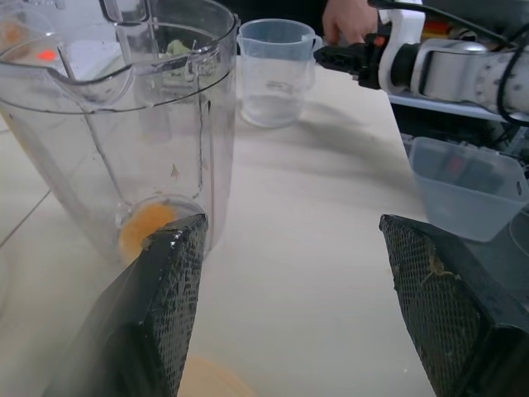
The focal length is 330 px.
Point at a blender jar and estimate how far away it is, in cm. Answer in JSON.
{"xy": [118, 107], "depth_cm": 13.0}
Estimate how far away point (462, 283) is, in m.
0.062
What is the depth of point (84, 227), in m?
0.191
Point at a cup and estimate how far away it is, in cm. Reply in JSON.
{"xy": [278, 47], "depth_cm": 36.7}
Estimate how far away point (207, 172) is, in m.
0.199
